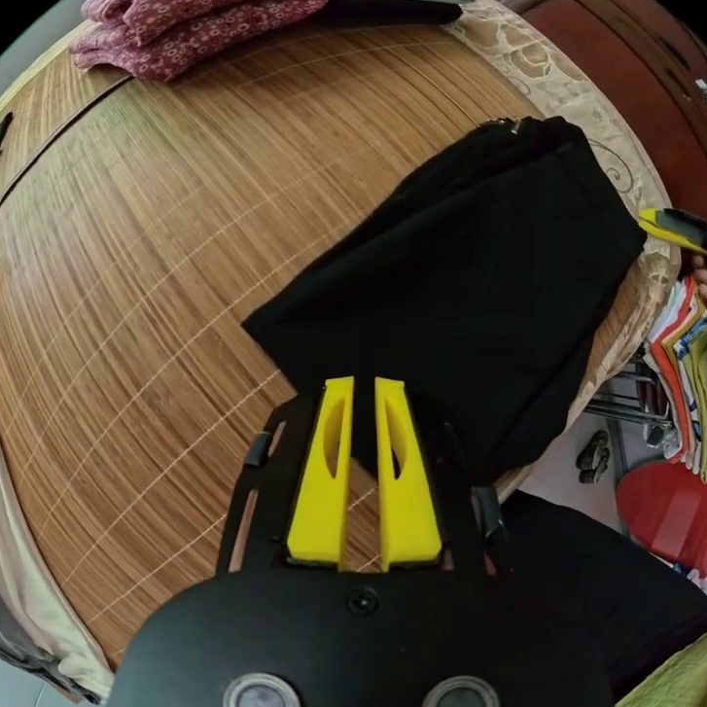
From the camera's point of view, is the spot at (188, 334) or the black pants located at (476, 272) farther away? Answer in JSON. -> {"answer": "black pants located at (476, 272)"}
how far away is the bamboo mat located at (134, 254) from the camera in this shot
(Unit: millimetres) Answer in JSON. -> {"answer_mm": 186}
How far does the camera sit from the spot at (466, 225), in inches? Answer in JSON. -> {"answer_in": 8.9}
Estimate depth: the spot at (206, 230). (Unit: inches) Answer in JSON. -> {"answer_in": 7.8}
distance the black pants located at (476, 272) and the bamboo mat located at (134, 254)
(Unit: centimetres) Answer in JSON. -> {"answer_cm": 30.2}
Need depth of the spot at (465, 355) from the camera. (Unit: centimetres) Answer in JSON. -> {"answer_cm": 22.9}
